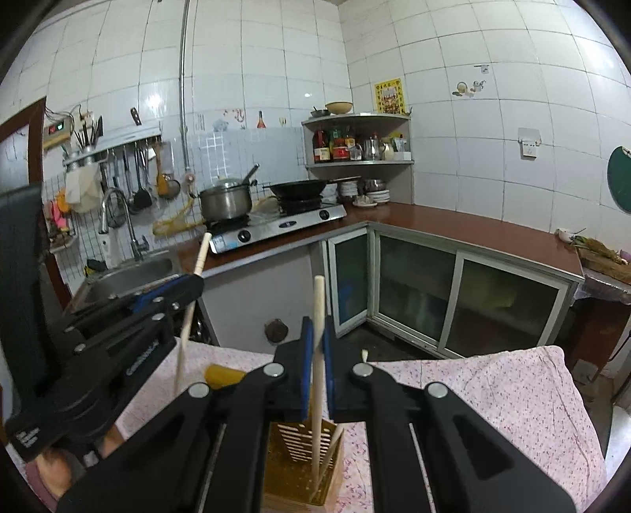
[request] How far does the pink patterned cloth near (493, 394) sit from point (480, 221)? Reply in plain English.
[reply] The distance is about 45.9 inches.
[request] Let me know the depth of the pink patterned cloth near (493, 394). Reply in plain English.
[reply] The camera is 10.1 inches from the pink patterned cloth near (493, 394).
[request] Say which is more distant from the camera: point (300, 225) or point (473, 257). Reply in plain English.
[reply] That would be point (300, 225).
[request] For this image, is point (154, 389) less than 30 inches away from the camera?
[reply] yes
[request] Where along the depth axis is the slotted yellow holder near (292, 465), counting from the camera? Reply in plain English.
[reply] It's roughly 8.5 inches from the lens.
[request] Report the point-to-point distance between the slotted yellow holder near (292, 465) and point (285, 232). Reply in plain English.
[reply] I get 36.7 inches.
